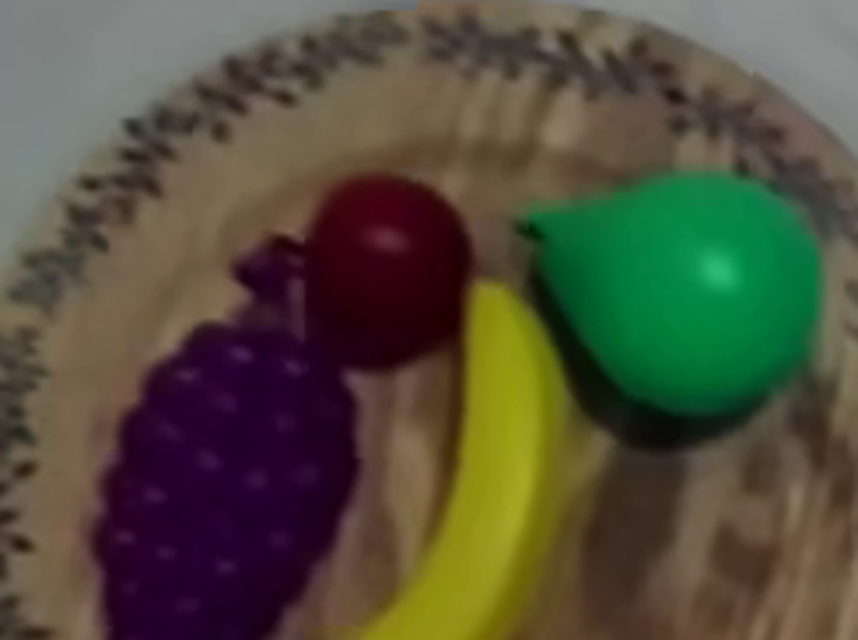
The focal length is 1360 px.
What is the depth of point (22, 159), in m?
0.466
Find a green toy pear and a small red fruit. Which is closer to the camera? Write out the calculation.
Green toy pear: pixel (677, 264), depth ≈ 34.5 cm
Small red fruit: pixel (390, 236), depth ≈ 38.0 cm
Comparison: 34.5 < 38.0
Answer: green toy pear
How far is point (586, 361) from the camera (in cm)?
40.5
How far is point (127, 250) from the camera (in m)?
0.437
